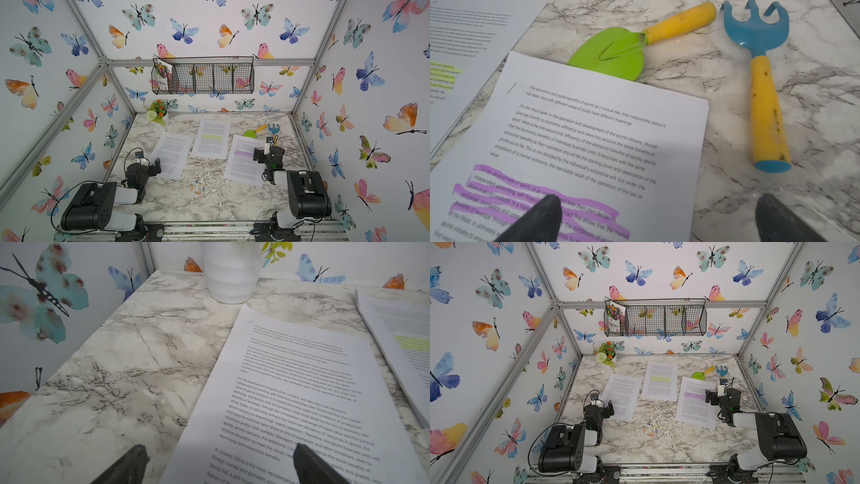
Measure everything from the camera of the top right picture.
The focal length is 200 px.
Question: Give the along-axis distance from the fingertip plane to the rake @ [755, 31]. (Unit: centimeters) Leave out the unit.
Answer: 16.8

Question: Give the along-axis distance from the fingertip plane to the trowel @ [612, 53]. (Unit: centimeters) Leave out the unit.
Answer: 14.5

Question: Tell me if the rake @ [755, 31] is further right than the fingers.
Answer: Yes

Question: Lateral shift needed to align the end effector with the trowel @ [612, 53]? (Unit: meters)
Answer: 0.044 to the left

